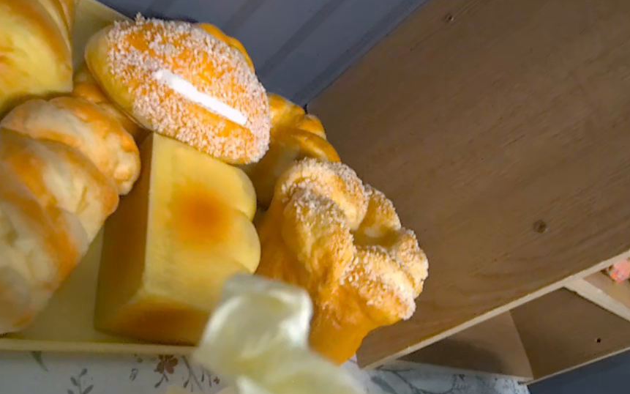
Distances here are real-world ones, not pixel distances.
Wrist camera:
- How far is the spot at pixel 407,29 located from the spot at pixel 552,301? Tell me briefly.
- 362 mm or so.
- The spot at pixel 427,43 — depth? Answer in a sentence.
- I'd say 424 mm.
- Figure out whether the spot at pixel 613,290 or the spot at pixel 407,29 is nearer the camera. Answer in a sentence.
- The spot at pixel 613,290 is the nearer one.
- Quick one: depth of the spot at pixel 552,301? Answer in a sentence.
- It's about 591 mm away.
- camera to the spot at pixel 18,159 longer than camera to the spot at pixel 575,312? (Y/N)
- N
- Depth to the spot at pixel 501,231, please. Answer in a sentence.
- That's 334 mm.
